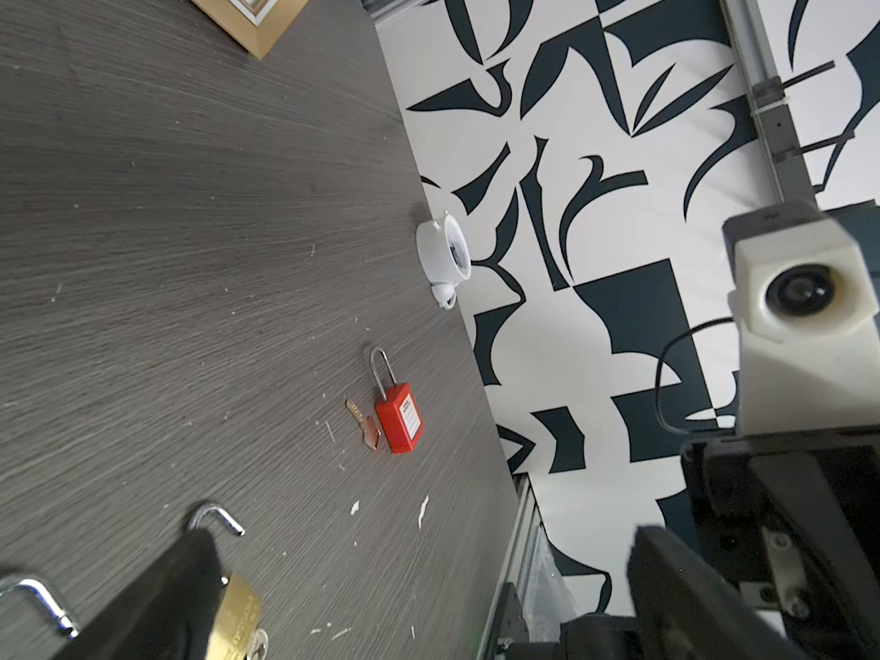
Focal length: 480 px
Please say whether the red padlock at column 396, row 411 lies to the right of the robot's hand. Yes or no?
no
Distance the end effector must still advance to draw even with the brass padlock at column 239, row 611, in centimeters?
around 8.4 cm
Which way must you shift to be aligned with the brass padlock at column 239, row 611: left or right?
left
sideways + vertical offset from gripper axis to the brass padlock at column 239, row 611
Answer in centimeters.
left: 8.8 cm, down: 15.4 cm
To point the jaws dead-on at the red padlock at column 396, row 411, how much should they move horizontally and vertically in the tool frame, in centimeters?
left: 1.6 cm, down: 18.9 cm
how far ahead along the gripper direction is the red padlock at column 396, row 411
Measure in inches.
around 10.4 in
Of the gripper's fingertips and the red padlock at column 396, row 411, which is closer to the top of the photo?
the red padlock at column 396, row 411
